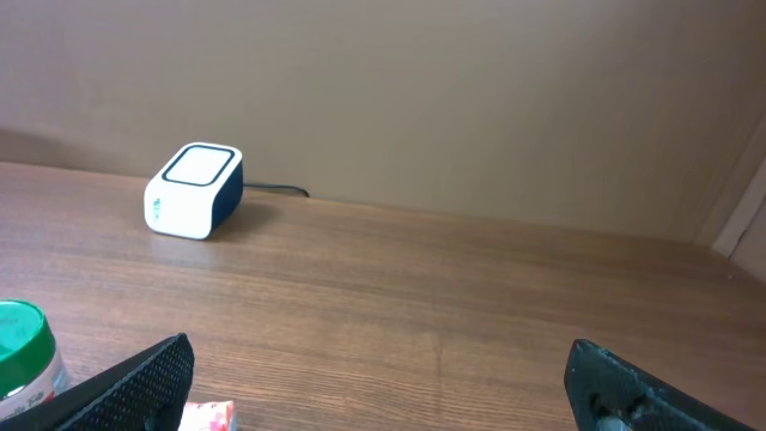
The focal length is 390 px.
Query: In this wrist-cam shot, is the green bottle cap on the left or the right side of the fingers?
Result: To center on the green bottle cap, the arm must translate left.
Query: I'd like to know the vertical offset, gripper frame, from my fingers' line to the container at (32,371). No need to be exact.
Result: For the arm to point straight at the container, its up/down shift in the gripper's own frame is 10 centimetres down.
Query: The container is on the left or the right of the end effector?
Result: To line up with the container, the gripper must shift left.
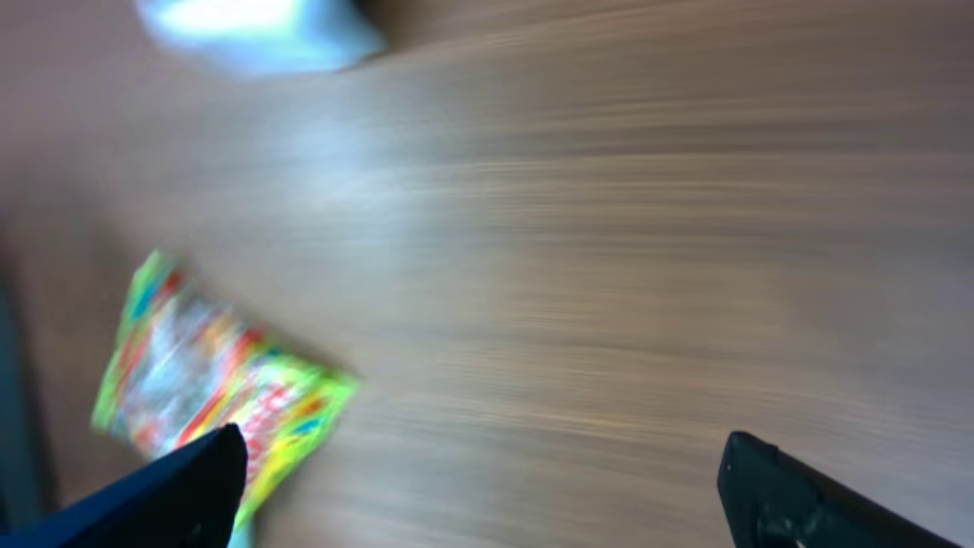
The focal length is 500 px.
Query: In this wrist-cam shot, is the candy bag at (201,375) on the left or the right side of the fingers?
Result: To center on the candy bag at (201,375), the arm must translate left.
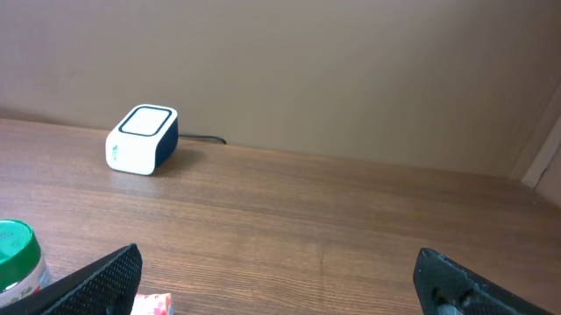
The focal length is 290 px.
Query: In this wrist-cam shot, is the green bottle cap on the left or the right side of the fingers?
Result: To center on the green bottle cap, the arm must translate left.
